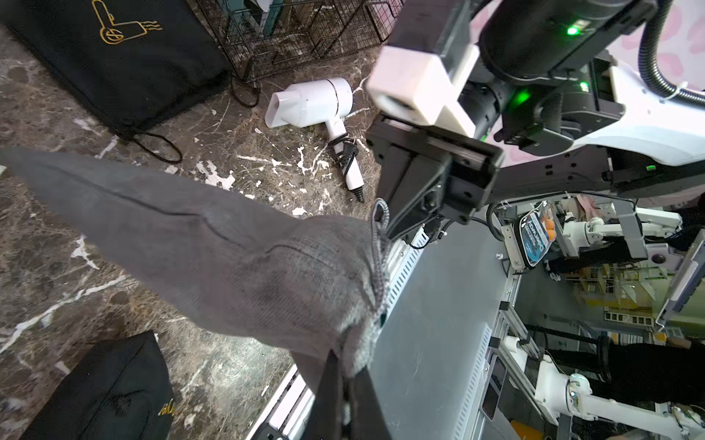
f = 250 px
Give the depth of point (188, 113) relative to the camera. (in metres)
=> approximately 0.365 m
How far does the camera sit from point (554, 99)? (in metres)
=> approximately 0.206 m
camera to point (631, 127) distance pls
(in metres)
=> approximately 0.229 m
